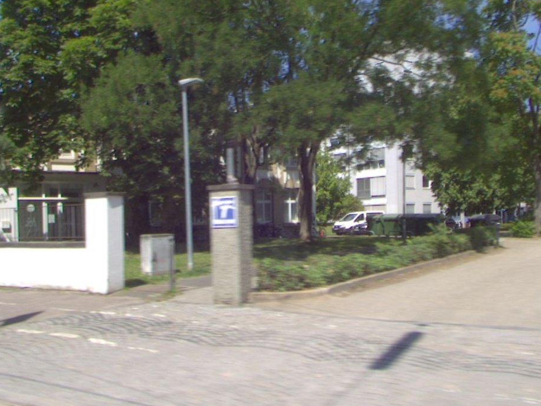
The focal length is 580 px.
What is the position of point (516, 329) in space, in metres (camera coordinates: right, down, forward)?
(3.19, 1.58, 7.66)

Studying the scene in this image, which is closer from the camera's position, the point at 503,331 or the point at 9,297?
the point at 503,331

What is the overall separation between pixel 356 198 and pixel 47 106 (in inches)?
1697

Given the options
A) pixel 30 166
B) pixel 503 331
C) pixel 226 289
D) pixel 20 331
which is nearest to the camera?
pixel 503 331

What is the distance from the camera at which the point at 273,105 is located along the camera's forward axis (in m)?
15.9

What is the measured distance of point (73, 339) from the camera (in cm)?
751

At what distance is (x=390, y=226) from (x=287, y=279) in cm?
2503

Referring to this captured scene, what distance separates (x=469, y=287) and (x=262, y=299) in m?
4.78

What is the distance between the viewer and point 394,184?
65.1 meters

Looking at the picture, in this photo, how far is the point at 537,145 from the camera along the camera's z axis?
32.6m

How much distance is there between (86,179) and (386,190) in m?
42.4

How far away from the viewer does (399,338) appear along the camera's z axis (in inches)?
287

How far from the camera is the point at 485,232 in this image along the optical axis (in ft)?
80.0

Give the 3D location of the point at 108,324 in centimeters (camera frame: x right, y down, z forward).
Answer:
(-235, 170, 830)

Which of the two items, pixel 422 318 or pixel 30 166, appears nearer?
pixel 422 318

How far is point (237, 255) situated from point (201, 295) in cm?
159

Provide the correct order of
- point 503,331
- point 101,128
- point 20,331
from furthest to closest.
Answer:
1. point 101,128
2. point 20,331
3. point 503,331

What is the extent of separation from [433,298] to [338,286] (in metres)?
1.71

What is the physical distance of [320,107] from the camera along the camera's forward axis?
50.3ft

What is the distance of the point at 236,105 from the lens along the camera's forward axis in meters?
15.8

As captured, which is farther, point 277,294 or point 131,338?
point 277,294

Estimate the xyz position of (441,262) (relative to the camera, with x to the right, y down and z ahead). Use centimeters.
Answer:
(496, 166, 1717)

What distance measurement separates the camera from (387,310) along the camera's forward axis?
360 inches
